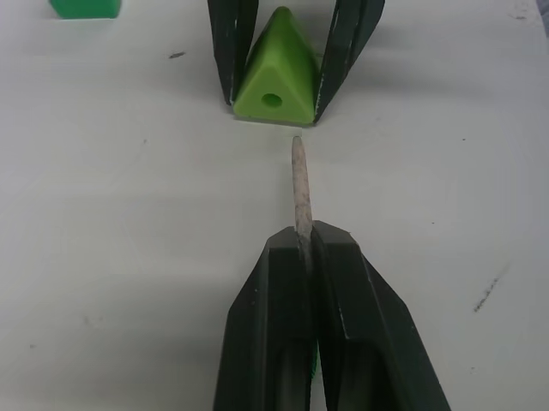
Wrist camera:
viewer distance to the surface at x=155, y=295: 10.9 cm
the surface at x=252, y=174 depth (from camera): 12.6 cm
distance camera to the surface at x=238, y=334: 6.2 cm
